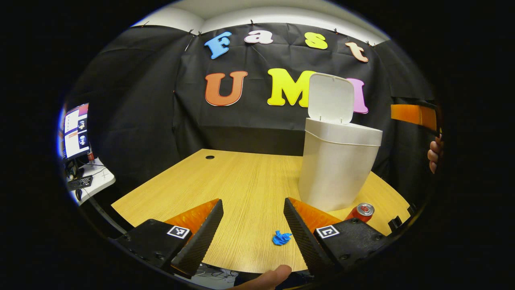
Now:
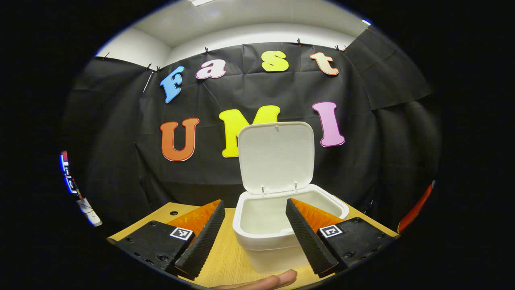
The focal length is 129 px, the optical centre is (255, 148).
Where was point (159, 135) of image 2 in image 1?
[203, 84]
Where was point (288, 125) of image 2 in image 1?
[341, 80]
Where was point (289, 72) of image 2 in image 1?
[328, 51]
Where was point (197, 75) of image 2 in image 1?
[245, 40]
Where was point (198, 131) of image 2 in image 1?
[245, 82]
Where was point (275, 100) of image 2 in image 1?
[316, 68]
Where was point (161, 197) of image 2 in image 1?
[192, 144]
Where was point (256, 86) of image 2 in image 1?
[300, 55]
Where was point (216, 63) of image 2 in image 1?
[263, 33]
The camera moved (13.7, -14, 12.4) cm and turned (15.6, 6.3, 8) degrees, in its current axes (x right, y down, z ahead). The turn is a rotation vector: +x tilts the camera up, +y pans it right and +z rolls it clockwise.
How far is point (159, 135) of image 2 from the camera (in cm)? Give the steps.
Same point in image 1: (203, 84)
Lens distortion: too large to triangulate
Depth by eye ~ 67.7 cm
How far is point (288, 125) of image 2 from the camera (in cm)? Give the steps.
Same point in image 1: (341, 80)
Lens distortion: too large to triangulate
Depth by eye ~ 27.3 cm
